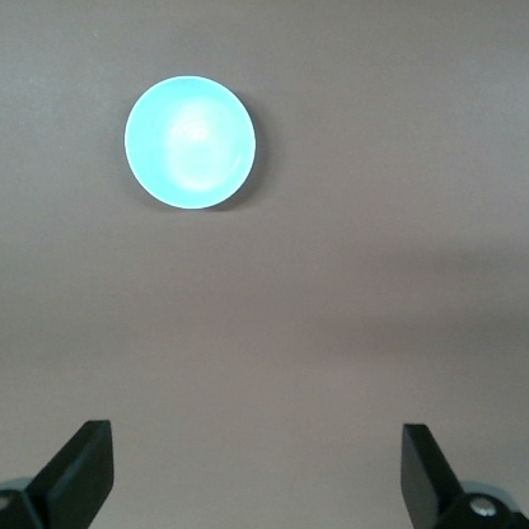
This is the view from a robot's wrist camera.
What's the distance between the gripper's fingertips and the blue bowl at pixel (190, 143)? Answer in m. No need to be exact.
It measures 0.38 m.
